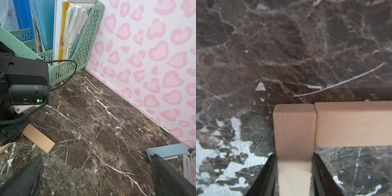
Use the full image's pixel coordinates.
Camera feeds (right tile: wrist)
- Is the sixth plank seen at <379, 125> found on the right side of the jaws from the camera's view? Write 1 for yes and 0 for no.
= 1
